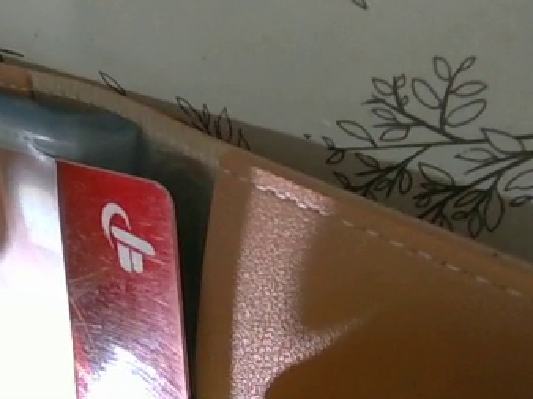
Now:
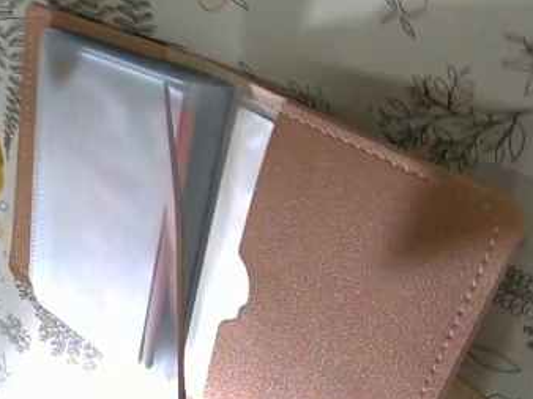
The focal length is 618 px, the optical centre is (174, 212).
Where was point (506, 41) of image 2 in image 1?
out of view
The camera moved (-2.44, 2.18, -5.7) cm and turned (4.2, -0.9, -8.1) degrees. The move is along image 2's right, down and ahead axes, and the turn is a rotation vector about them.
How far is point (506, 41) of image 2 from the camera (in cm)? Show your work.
Match in image 1: out of view, so can't triangulate
Depth ~ 11.7 cm
